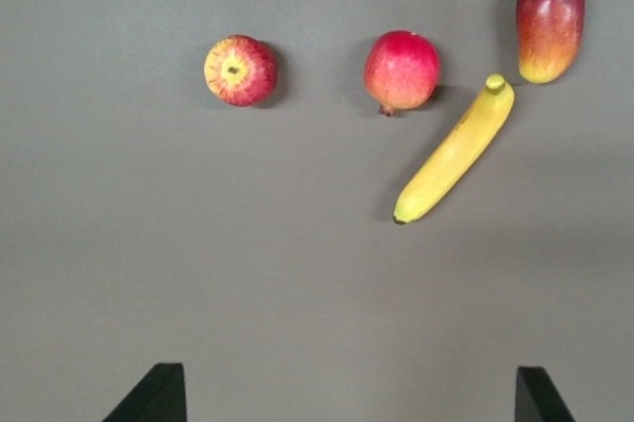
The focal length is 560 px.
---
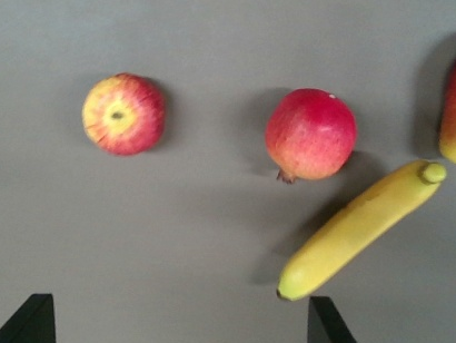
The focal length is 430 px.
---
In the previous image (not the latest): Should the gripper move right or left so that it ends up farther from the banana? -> Left.
